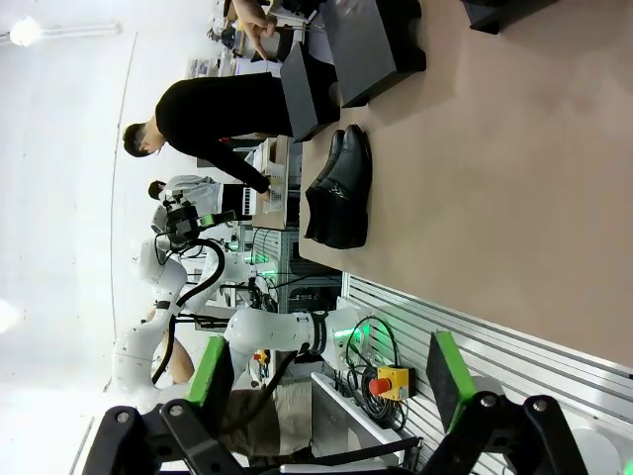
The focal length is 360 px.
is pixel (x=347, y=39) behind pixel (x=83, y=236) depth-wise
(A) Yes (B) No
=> B
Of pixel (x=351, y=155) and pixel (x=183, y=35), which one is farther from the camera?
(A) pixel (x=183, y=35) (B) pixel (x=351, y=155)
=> A
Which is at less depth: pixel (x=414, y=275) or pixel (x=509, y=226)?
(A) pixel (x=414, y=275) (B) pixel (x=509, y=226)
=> B
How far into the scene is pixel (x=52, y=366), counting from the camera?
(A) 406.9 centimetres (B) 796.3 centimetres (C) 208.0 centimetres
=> A
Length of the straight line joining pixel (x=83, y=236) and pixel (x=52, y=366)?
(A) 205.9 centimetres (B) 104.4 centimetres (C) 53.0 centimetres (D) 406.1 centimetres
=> A
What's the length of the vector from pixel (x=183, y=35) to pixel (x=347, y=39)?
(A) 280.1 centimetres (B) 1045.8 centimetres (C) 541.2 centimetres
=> C
